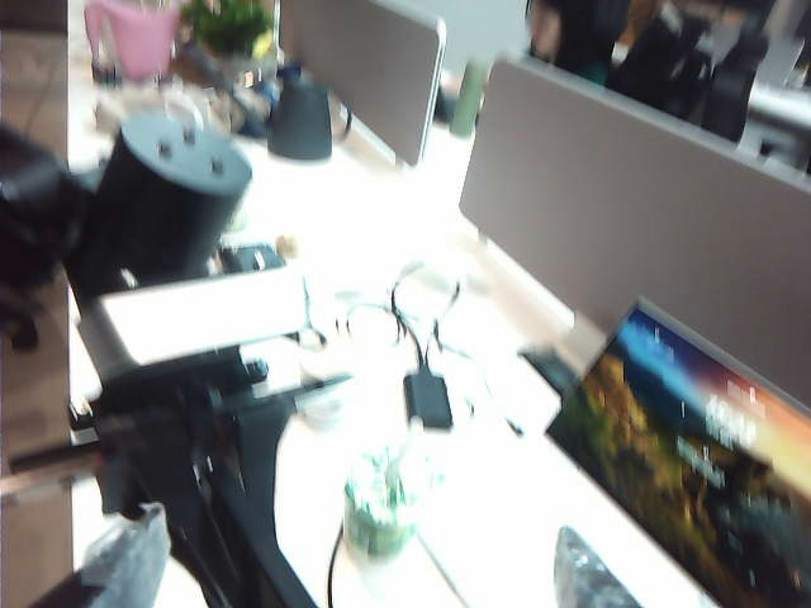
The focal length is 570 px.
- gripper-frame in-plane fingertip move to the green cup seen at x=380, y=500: left: 2.3 cm; down: 30.4 cm
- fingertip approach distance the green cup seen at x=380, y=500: 25.5 cm
